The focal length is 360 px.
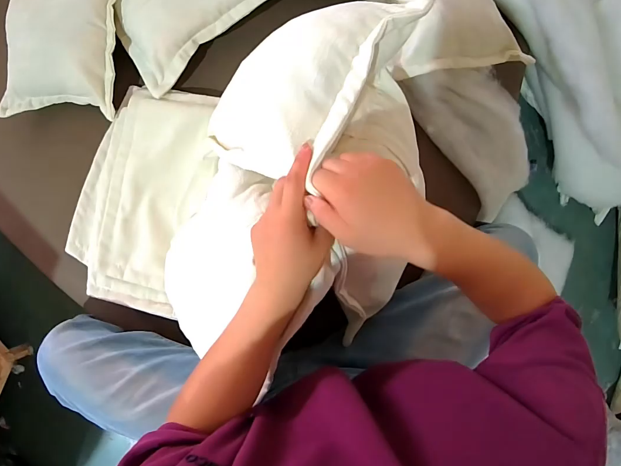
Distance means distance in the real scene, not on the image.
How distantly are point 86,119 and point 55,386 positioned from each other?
0.52m

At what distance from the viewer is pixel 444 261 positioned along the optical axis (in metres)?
0.31

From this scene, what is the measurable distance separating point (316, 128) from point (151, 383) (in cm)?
43.3

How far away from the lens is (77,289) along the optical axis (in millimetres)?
599

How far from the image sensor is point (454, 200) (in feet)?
2.27

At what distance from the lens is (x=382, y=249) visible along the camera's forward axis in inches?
12.25

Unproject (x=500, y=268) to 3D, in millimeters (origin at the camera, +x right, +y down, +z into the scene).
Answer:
(184, 37, 311)

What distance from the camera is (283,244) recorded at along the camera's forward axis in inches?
13.55

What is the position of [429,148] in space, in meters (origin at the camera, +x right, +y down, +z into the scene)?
(0.234, -0.156, 0.657)

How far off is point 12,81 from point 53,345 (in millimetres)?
530

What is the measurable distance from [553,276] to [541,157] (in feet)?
1.37

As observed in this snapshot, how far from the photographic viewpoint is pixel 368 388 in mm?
424

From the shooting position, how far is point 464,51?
0.58 metres

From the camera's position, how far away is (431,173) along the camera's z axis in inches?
26.31

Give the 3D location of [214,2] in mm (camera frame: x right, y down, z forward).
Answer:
(-156, -409, 527)

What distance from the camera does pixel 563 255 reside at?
3.508 feet
